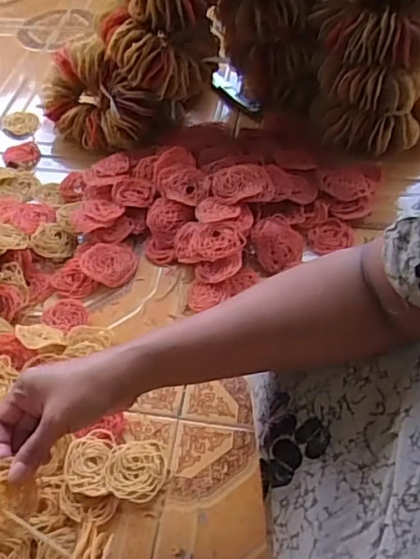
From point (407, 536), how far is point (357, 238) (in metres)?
0.401

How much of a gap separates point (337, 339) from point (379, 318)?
37mm

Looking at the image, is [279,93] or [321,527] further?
[279,93]

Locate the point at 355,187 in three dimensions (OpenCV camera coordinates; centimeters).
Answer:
(19.2, -12.3, 75.2)

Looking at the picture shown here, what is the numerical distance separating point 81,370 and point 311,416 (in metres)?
0.195

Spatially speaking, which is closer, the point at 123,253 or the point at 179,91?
the point at 123,253

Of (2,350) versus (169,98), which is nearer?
(2,350)

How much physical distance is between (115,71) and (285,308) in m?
0.492

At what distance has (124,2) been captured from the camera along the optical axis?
0.765 meters

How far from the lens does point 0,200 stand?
30.62 inches

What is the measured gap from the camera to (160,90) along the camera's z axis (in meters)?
0.789

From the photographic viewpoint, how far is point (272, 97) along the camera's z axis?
0.872 metres

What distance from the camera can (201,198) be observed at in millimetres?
729

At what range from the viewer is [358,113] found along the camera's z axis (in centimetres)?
78.1

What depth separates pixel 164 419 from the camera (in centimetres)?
58.7

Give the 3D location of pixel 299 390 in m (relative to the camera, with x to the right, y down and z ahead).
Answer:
(0.077, 0.095, 0.491)

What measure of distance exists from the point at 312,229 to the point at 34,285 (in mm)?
361

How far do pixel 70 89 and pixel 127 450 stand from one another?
0.557m

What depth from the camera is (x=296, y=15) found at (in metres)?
0.778

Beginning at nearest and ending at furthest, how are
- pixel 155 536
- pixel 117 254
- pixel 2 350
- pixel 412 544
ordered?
pixel 412 544 → pixel 155 536 → pixel 2 350 → pixel 117 254

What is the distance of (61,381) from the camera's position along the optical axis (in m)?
0.442

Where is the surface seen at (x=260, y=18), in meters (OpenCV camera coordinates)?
(0.070, -0.360, 0.771)

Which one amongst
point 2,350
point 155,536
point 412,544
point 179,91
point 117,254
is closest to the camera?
point 412,544
